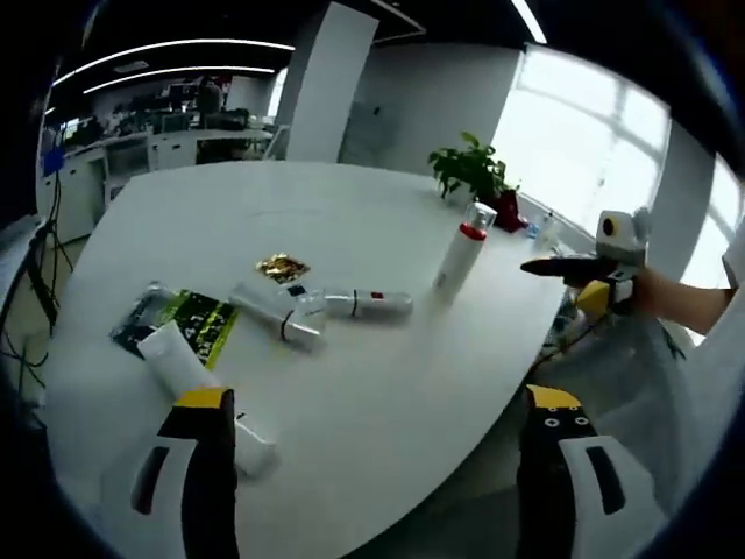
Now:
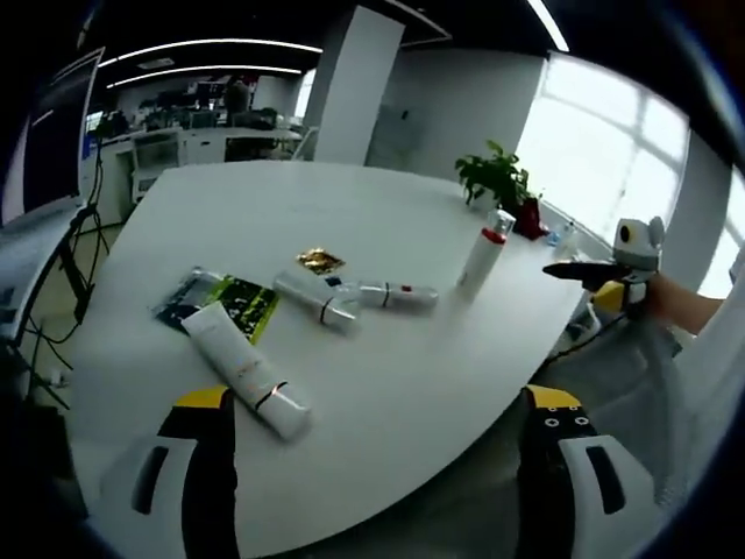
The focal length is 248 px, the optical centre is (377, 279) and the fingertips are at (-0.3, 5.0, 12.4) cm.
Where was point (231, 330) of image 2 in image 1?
[184, 353]
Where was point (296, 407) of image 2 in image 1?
[259, 440]
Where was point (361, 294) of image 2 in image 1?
[326, 303]
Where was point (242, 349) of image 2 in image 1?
[196, 376]
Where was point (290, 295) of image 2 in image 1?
[248, 309]
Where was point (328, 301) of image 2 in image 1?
[288, 315]
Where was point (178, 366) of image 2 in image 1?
[136, 394]
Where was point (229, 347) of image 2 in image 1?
[182, 374]
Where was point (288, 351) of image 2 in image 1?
[246, 374]
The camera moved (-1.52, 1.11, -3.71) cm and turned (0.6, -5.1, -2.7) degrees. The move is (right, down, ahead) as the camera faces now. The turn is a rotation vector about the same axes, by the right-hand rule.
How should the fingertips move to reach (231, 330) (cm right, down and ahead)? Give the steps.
Match in image 1: (184, 353)
Lens distortion: too large to triangulate
Depth by eye ≈ 23.2 cm
Right of the camera ≈ -16.0 cm
Down from the camera ≈ 5.5 cm
From the fingertips = (right, down, depth) − fingertips = (-16.0, 5.5, 23.2) − (-0.3, 5.0, 12.4) = (-15.7, 0.5, 10.8) cm
Between the fingers? no
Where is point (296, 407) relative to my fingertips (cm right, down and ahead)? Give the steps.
Match in image 1: (259, 440)
Lens distortion: too large to triangulate
Depth by eye ≈ 18.5 cm
Right of the camera ≈ -7.0 cm
Down from the camera ≈ 11.0 cm
From the fingertips = (right, down, depth) − fingertips = (-7.0, 11.0, 18.5) − (-0.3, 5.0, 12.4) = (-6.7, 6.0, 6.1) cm
Between the fingers? no
